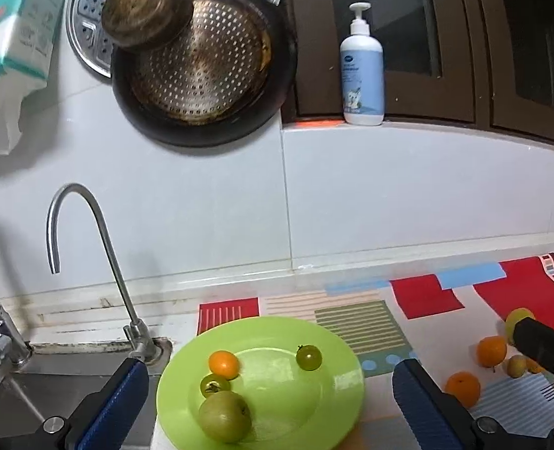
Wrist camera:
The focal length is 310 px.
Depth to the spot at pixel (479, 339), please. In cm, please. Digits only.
32.1

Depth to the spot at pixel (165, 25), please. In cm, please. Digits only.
25.8

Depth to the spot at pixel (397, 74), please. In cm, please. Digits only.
43.1

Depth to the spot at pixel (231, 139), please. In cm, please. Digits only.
37.0

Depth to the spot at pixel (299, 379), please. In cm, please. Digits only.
29.7

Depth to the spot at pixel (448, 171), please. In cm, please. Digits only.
42.2

